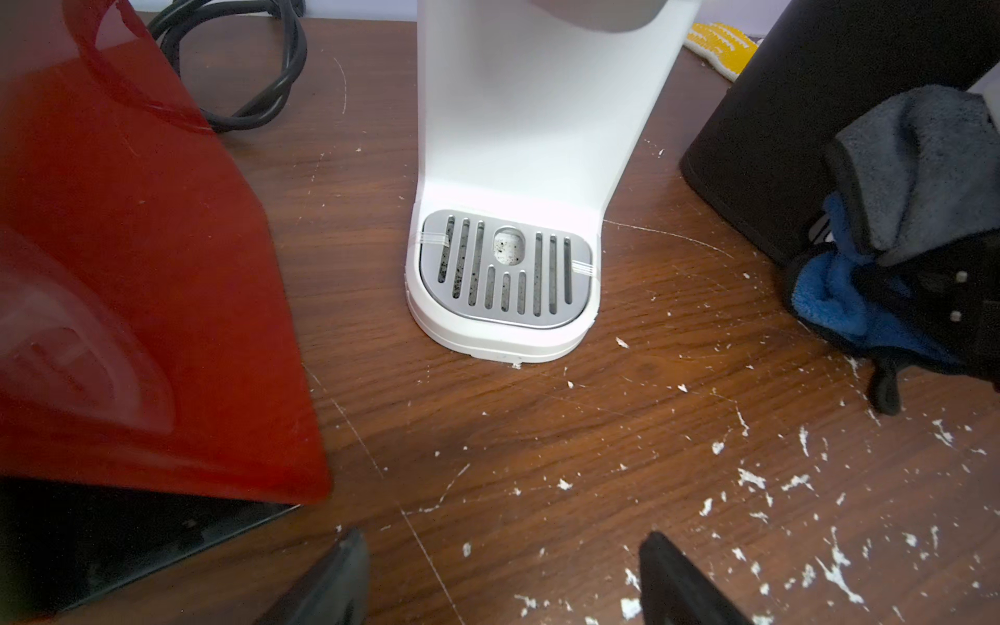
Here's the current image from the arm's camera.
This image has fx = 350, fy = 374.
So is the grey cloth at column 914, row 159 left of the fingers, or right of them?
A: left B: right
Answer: B: right
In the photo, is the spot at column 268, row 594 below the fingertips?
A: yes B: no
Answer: A: yes
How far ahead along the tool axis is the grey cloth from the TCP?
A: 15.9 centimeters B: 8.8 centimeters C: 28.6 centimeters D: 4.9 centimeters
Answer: A: 15.9 centimeters
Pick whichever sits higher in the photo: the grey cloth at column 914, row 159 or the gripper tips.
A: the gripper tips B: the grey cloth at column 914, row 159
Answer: B: the grey cloth at column 914, row 159
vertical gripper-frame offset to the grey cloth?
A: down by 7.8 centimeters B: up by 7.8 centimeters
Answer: B: up by 7.8 centimeters
